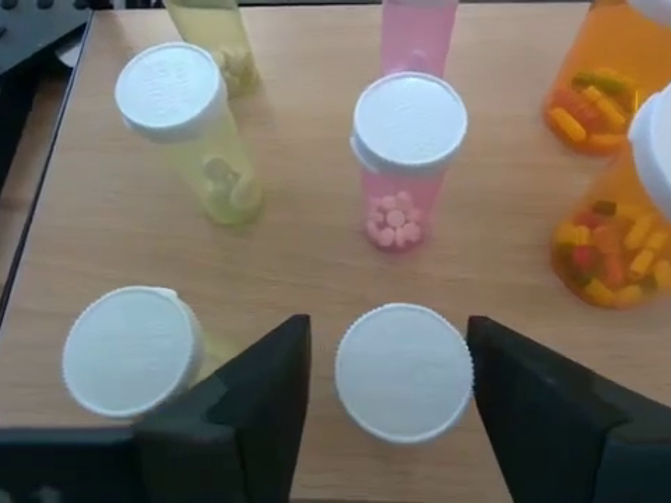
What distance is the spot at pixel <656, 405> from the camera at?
6.3 cm
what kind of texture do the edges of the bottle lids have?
fine ridges
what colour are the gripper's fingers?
black
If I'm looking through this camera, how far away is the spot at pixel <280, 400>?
7.7 cm
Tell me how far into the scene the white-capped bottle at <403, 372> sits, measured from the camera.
8.7 cm
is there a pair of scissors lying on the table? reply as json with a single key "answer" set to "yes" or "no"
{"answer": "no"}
